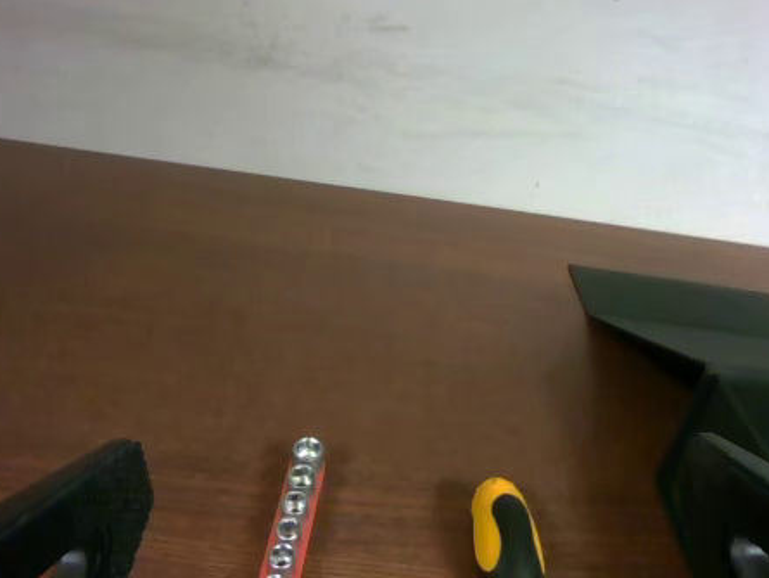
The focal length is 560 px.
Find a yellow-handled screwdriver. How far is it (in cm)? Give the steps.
Position in the image: (507, 535)
Opposite edges: (475, 530), (535, 526)
Apparent span = sqrt((535 - 475)^2 + (530 - 526)^2) = 60 px
True span: about 2.7 cm
Depth = focal length * true span / apparent span = 560 * 2.7 / 60 = 25.2 cm
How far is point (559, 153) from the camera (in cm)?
60.8
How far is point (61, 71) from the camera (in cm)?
56.1
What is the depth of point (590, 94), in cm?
57.7
